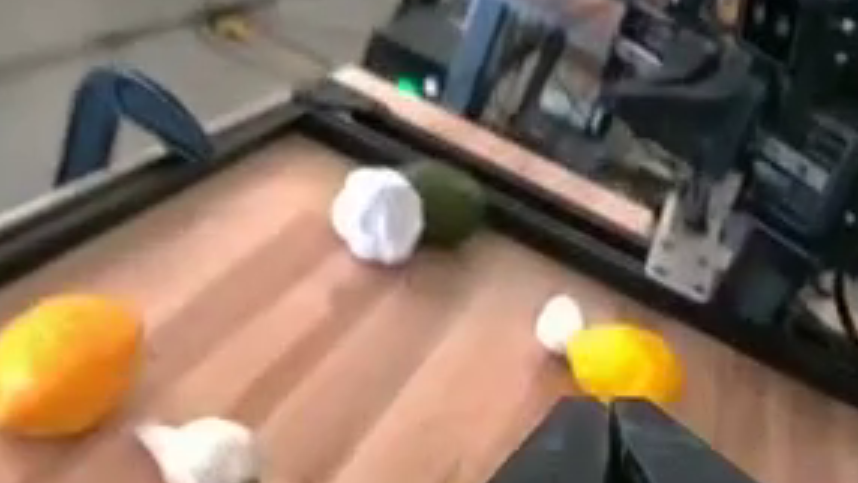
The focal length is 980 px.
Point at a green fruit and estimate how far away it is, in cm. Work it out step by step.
Location: (448, 190)
Edges: (438, 163), (459, 242)
Size in pixels = sqrt((459 - 438)^2 + (242 - 163)^2) = 82 px
Physical size: about 5.4 cm
Distance from the camera = focal length * physical size / size in pixels = 980 * 5.4 / 82 = 64.5 cm
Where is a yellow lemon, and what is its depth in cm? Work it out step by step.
Location: (61, 361)
Edges: (64, 295), (64, 433)
Size in pixels = 433 - 295 = 138 px
Physical size: about 5.7 cm
Distance from the camera = focal length * physical size / size in pixels = 980 * 5.7 / 138 = 40.5 cm
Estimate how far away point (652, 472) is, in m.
0.084
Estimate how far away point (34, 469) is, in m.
0.380
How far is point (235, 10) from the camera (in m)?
3.554
